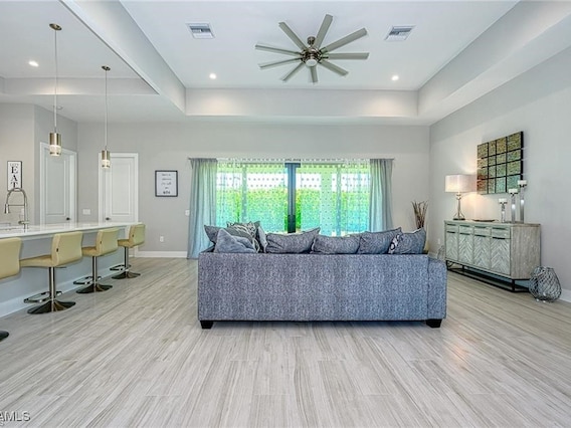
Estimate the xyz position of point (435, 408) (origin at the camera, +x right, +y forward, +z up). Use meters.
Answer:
(0.84, 1.73, -1.09)

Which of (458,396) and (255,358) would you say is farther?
(255,358)

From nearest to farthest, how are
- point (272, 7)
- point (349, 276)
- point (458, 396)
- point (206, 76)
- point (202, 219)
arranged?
1. point (458, 396)
2. point (349, 276)
3. point (272, 7)
4. point (206, 76)
5. point (202, 219)

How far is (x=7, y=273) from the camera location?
8.39ft

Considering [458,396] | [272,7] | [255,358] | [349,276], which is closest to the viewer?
[458,396]

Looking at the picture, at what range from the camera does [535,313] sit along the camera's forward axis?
3.33 meters

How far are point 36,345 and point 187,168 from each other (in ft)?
16.0

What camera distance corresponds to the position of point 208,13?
12.0 ft

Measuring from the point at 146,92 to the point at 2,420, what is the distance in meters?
4.76

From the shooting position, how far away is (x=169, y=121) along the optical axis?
665 centimetres

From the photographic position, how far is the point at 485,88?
190 inches

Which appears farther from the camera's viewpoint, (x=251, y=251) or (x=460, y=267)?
(x=460, y=267)

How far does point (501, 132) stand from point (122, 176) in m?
7.36

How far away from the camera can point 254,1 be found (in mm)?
3474

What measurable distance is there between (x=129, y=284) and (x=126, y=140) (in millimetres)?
3807

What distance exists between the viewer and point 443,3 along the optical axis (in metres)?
3.51

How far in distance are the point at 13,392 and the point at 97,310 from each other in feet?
5.07

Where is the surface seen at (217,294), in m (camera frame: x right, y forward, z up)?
(-0.63, 2.84, -0.75)

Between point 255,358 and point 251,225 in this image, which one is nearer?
point 255,358

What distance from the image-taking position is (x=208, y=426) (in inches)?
61.8

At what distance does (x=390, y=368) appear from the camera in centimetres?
217

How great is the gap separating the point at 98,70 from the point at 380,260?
5.19 metres

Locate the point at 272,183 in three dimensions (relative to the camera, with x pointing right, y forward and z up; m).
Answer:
(-0.29, 6.93, 0.69)
